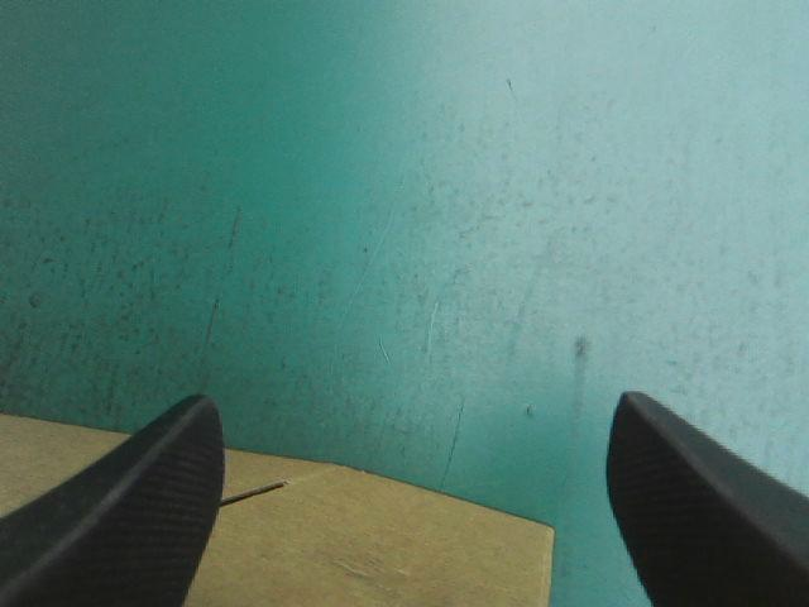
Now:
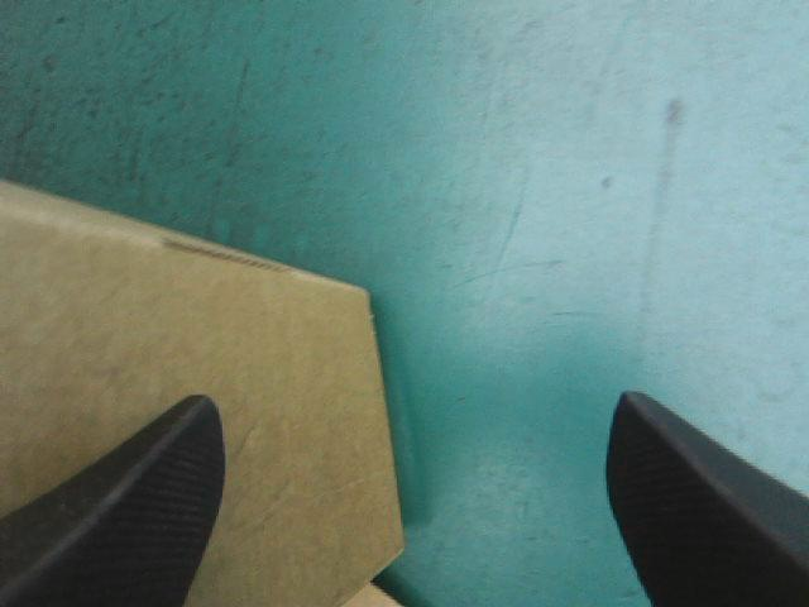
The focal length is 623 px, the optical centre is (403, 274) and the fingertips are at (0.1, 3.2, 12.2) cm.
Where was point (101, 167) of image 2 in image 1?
[80, 398]
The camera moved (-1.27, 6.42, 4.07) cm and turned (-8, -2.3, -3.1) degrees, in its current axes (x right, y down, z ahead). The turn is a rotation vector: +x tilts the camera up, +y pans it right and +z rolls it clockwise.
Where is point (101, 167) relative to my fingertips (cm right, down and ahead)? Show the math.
Same point in image 1: (80, 398)
Lens distortion: small
With the camera's turn undone = (80, 398) rotated by (8, 2.3, 3.1) degrees = (112, 292)
Parallax in y = 292 - 167 = 125 px
Pixels from centre = 292 - 274 = 18 px
Depth = (focal length × move down - pixels from centre × move ahead) / parallax = (623 × 6.42 - 18 × 4.07) / 125 = (3999.66 - 73.26) / 125 = 3926.4 / 125 = 31.4 cm
Right of the camera ≈ -15.0 cm
Down from the camera ≈ -5.3 cm
Offset = (right, down, depth) - fingertips = (-15.0, -5.3, 31.4) - (0.1, 3.2, 12.2) = (-15.1, -8.5, 19.2) cm
Between the fingers? no
